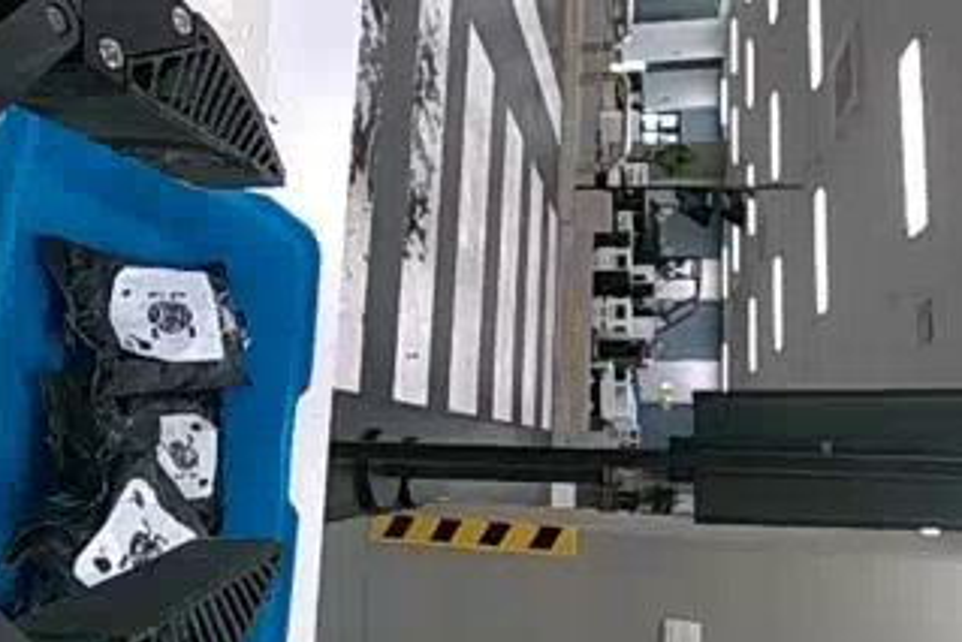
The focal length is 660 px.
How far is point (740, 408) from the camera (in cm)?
167.1
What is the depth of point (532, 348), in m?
5.649
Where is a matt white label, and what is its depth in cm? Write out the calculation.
Location: (164, 314)
Edge pixels: (110, 314), (218, 314)
Apparent size = 218 - 110 = 108 px
True size ≈ 6.1 cm
Depth = focal length * true size / apparent size = 660 * 6.1 / 108 = 37.3 cm
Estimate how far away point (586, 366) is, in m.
7.625
